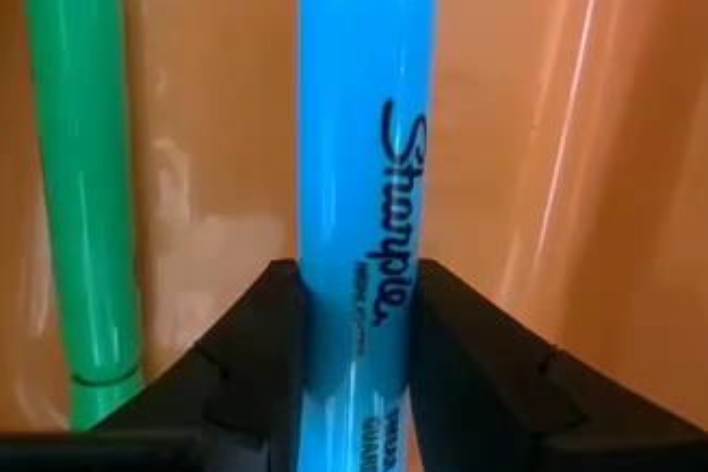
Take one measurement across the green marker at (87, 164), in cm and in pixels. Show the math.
True span ~ 1.7 cm
Opposite edges: (42, 167), (131, 162)
Apparent span = sqrt((131 - 42)**2 + (167 - 162)**2) = 89 px
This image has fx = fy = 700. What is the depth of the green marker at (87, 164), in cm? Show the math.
Depth = focal length * true span / apparent span = 700 * 1.7 / 89 = 13.4 cm
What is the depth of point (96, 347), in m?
0.145
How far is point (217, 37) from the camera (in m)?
0.145
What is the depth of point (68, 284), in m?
0.144
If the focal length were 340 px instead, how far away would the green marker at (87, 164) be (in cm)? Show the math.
Depth = focal length * true span / apparent span = 340 * 1.7 / 89 = 6.5 cm
